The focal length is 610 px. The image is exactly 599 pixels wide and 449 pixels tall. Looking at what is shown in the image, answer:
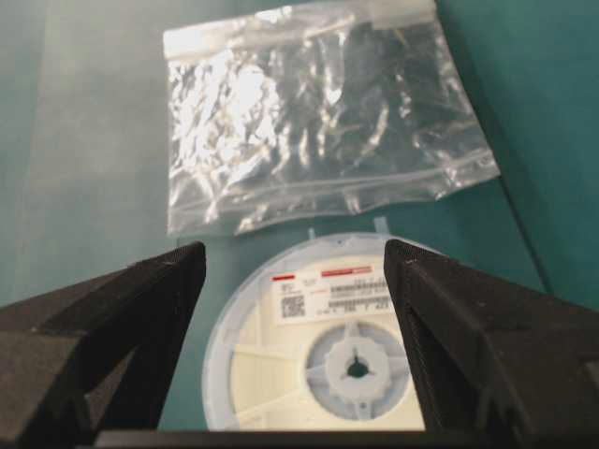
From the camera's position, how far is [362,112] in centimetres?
43.7

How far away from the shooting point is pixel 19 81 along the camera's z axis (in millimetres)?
504

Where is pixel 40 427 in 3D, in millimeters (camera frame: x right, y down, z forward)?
(-34, 26, 80)

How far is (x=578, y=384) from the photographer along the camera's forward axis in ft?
0.25

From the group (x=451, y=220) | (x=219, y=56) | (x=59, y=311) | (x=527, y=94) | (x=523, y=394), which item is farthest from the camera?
(x=219, y=56)

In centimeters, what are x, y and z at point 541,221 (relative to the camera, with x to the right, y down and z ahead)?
(15.4, -0.7, 38.1)

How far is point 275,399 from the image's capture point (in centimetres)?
33.0

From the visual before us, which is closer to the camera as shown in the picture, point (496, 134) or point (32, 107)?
point (496, 134)

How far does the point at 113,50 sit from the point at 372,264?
298mm

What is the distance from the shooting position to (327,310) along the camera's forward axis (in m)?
0.35

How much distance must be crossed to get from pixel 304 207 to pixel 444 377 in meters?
0.29

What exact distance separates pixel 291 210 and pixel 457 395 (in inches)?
11.52

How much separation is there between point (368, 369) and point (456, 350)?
0.24 meters

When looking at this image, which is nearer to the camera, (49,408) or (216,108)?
(49,408)

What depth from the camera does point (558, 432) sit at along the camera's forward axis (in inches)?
3.01

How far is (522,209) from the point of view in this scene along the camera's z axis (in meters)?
0.39

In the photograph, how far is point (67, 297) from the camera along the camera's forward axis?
10.7cm

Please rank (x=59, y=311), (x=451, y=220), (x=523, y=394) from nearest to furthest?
(x=523, y=394) → (x=59, y=311) → (x=451, y=220)

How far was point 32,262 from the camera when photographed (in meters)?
0.41

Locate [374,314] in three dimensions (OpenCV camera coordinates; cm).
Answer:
(4.5, 4.7, 34.9)

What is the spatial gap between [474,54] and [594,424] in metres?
0.43

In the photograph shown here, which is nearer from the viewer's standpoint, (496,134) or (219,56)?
(496,134)

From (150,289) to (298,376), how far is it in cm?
23.3
